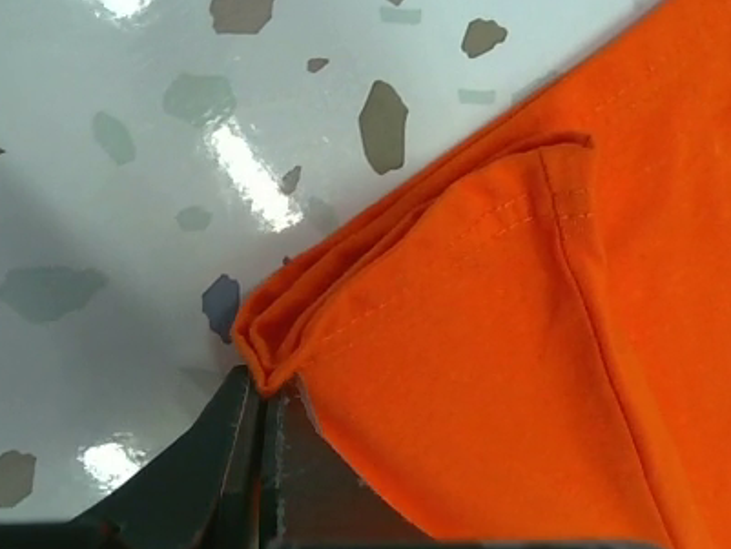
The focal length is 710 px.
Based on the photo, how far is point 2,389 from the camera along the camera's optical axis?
14.4 centimetres

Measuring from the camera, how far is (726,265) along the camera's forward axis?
0.704ft

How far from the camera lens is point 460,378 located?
0.602ft

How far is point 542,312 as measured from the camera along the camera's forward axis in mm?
190

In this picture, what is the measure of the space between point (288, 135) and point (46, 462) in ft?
0.295

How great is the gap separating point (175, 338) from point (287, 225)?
1.41 inches

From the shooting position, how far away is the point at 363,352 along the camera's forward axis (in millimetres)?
172

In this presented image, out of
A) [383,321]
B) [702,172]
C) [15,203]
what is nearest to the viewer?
[15,203]

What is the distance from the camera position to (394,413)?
6.96 inches

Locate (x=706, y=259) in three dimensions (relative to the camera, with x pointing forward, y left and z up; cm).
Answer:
(21.1, -9.7, 0.4)

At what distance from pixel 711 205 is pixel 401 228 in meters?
0.098

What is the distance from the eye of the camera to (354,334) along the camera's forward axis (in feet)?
0.557

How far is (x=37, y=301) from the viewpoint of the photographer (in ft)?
0.470

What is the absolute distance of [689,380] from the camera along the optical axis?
218 mm

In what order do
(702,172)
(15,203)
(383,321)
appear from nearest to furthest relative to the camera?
(15,203) → (383,321) → (702,172)

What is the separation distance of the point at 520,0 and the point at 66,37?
106mm

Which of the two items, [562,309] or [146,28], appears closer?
[146,28]

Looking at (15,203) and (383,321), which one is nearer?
(15,203)

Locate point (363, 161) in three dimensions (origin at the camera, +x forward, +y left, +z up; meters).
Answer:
(0.167, 0.001, 0.026)

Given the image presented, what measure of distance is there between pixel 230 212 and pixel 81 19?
0.163ft

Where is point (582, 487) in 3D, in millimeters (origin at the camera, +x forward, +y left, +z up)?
(205, -61, -60)

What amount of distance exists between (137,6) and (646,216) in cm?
14.1

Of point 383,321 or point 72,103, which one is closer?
point 72,103
